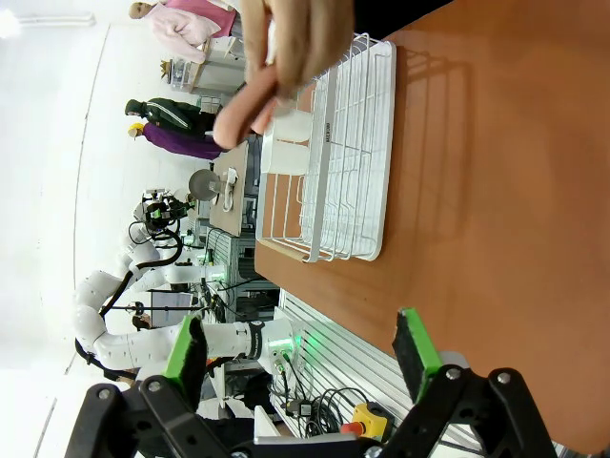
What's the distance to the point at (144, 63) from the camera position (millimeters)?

Seen from the camera, the point at (144, 63) lies at a depth of 4936 millimeters.

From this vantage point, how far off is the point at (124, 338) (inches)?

Relative to the camera, the point at (124, 338) sits at a depth of 36.3 inches.

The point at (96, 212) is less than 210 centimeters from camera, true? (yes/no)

no

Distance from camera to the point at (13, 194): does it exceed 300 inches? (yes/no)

no

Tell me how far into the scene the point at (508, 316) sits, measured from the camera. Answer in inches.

The z-distance from the camera to the point at (508, 316) is 14.4 inches.

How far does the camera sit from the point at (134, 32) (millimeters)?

Seen from the camera, the point at (134, 32) lies at a depth of 4777 millimeters.

